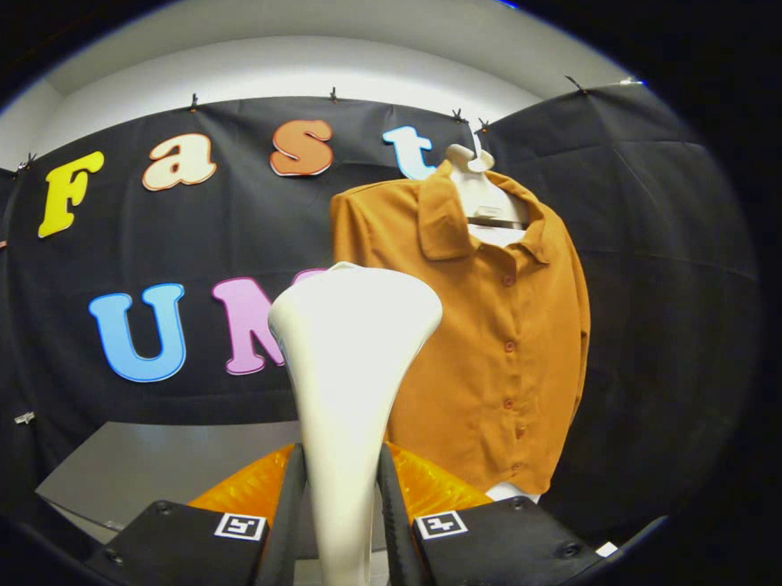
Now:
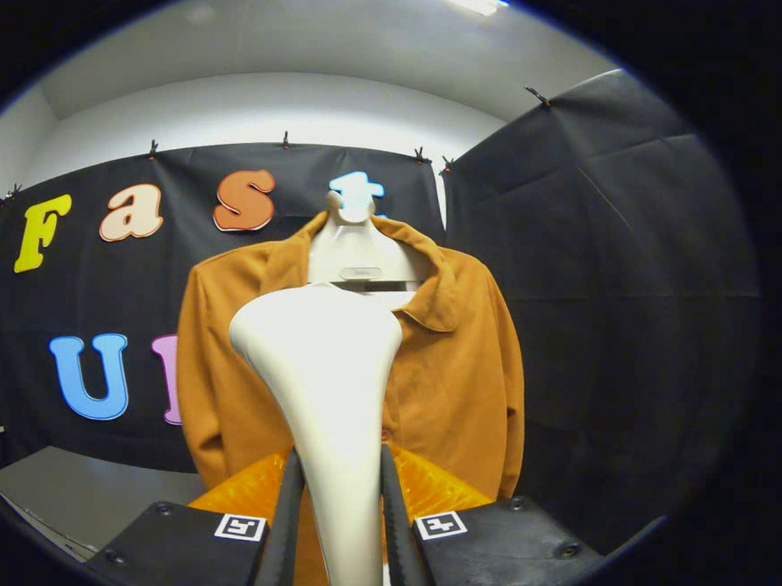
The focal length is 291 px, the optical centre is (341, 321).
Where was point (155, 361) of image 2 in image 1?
[217, 308]
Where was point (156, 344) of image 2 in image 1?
[218, 289]
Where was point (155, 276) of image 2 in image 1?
[213, 221]
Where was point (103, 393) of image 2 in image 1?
[156, 351]
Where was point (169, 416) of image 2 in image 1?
[232, 367]
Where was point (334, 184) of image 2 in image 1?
[387, 136]
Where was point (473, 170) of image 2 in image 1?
[511, 134]
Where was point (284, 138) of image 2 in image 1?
[332, 93]
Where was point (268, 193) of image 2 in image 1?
[326, 141]
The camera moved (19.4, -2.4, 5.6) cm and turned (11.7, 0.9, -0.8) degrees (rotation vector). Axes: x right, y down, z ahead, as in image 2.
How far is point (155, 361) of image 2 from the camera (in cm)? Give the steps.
In image 1: (217, 308)
Lens distortion: too large to triangulate
Estimated depth ≈ 77.3 cm
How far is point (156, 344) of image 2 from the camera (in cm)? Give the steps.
In image 1: (218, 289)
Lens distortion: too large to triangulate
Estimated depth ≈ 77.7 cm
